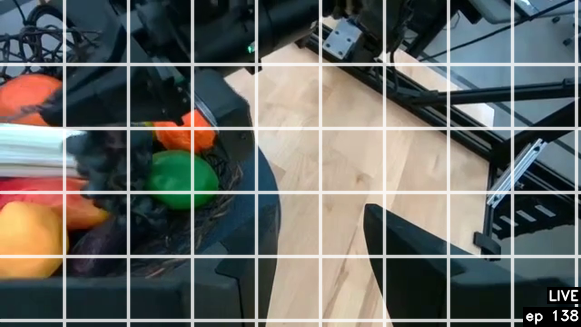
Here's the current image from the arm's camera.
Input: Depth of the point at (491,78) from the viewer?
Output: 245.5cm, roughly.
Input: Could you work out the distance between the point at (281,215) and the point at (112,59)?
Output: Around 29.5cm, point to point.
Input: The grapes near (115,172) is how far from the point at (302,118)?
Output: ~32.3cm
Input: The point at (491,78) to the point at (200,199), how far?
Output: Around 287.9cm.
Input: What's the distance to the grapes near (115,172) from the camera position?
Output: Around 29.1cm.
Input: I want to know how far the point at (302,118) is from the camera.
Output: I'd estimate 53.2cm.
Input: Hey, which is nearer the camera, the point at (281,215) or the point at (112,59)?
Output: It looks like the point at (112,59) is nearer.
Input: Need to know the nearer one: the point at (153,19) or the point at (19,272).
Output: It's the point at (153,19).
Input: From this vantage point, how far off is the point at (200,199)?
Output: About 32.6cm from the camera.
